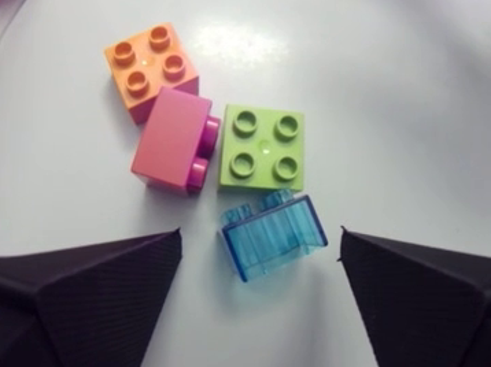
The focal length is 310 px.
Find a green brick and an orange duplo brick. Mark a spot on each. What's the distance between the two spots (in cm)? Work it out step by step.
Green brick: at (262, 148), depth: about 12.2 cm
Orange duplo brick: at (150, 63), depth: about 11.6 cm
Offset across the image: about 5.7 cm
Depth offset = 12.2 - 11.6 = 0.6 cm
Total distance = sqrt(offset across the image^2 + depth offset^2) = sqrt(5.7^2 + 0.6^2) = 5.7 cm
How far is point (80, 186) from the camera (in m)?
0.118
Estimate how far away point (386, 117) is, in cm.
15.4
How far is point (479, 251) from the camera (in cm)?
14.9
